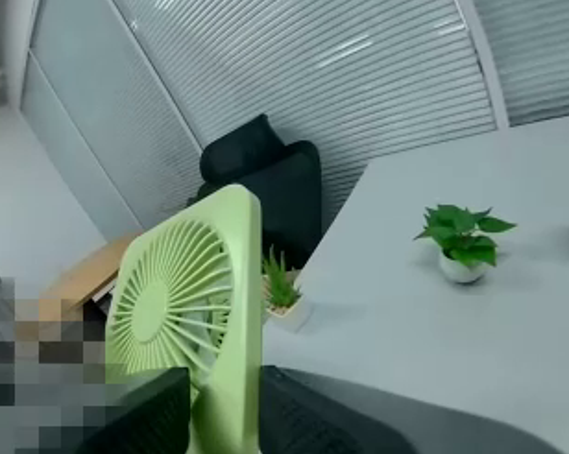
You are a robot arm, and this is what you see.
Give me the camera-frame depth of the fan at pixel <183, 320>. Maybe 11.9 cm.
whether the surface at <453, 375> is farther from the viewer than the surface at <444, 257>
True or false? false
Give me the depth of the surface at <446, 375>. 26.2 cm, roughly.
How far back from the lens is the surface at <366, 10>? Roughly 64.8 cm.
